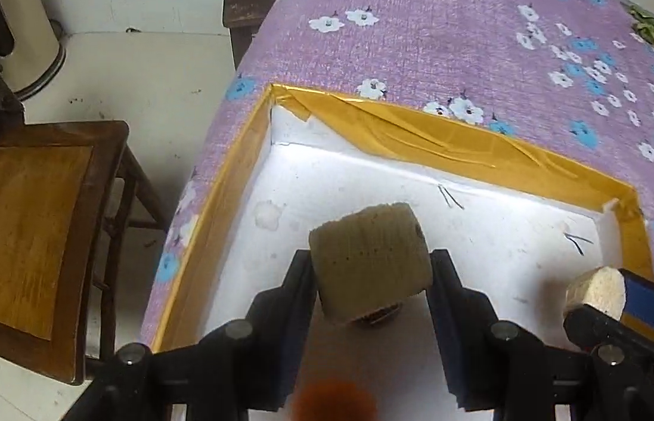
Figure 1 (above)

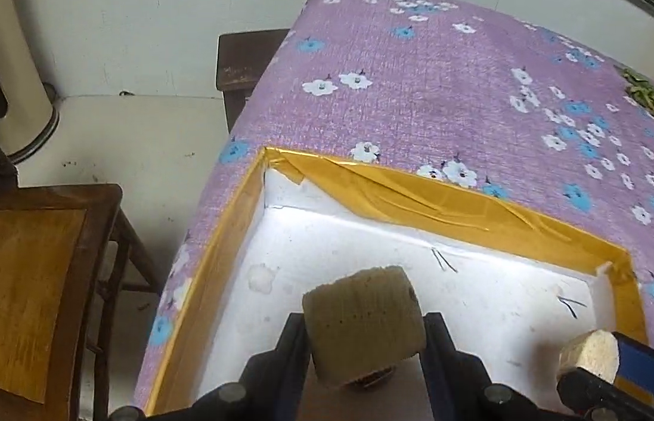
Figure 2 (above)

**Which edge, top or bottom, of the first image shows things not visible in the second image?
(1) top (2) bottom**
2

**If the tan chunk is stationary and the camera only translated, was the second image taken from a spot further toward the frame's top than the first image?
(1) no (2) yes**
2

